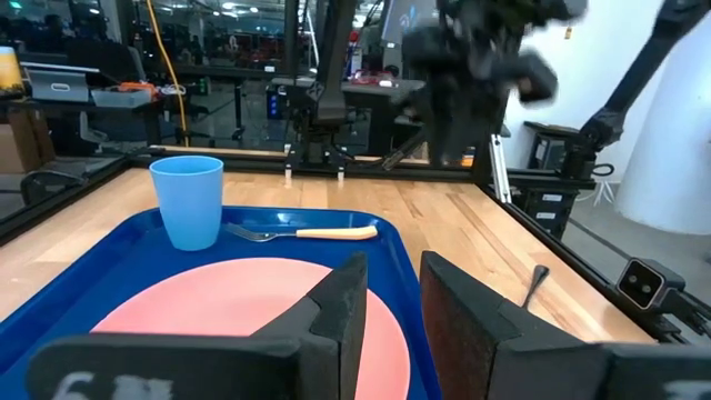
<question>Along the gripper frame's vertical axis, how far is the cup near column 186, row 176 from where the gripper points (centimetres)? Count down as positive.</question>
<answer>5.2</answer>
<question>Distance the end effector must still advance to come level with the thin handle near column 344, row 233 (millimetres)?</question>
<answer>359</answer>
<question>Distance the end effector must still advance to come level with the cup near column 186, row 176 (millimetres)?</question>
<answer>288</answer>
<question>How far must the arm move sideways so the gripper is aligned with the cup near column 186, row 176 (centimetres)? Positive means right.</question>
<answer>-20.3</answer>
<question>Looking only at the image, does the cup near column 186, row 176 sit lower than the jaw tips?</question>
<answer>no</answer>
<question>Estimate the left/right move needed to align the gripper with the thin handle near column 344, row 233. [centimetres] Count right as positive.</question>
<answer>-3.0</answer>
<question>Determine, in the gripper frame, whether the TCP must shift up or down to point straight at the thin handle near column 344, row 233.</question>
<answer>down</answer>
